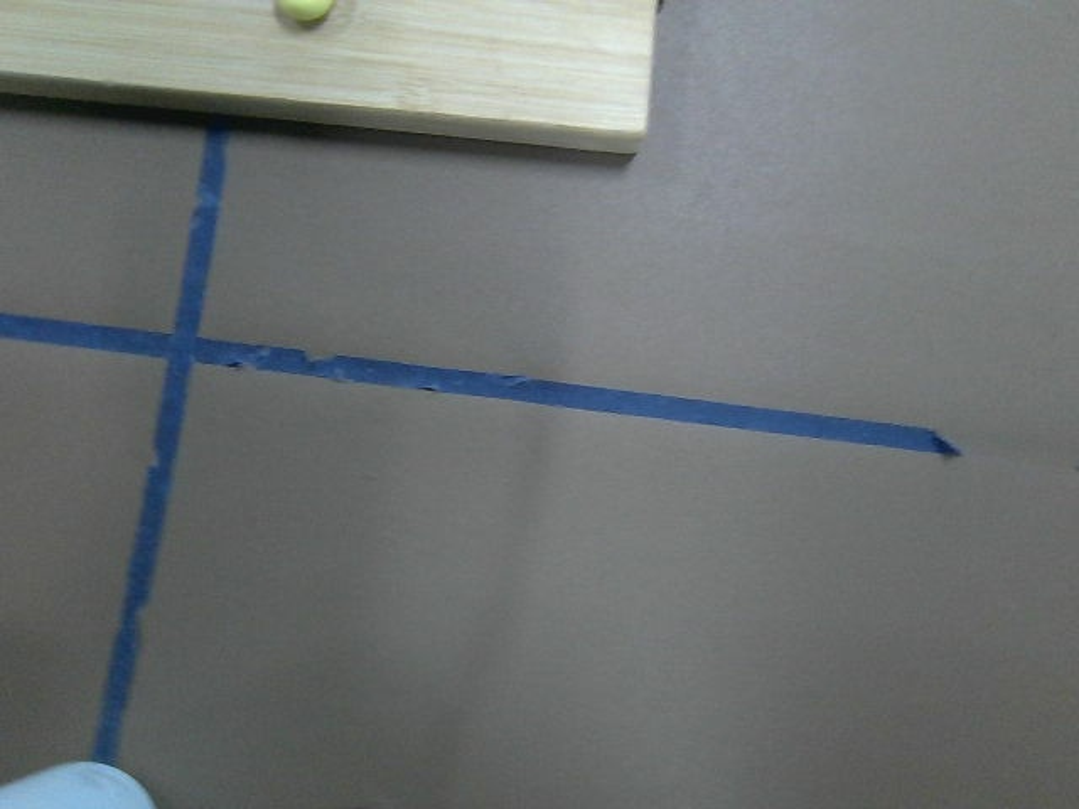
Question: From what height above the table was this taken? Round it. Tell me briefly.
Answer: The camera is at 12 inches.

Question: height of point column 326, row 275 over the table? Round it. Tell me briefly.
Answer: It's 0 inches up.

